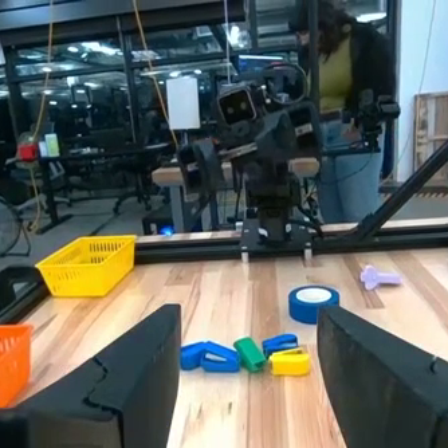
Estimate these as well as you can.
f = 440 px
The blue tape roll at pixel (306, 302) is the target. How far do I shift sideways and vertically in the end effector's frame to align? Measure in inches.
4.1 inches to the right, 7.5 inches down

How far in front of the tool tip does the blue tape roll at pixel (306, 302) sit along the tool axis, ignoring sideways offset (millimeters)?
around 377 millimeters

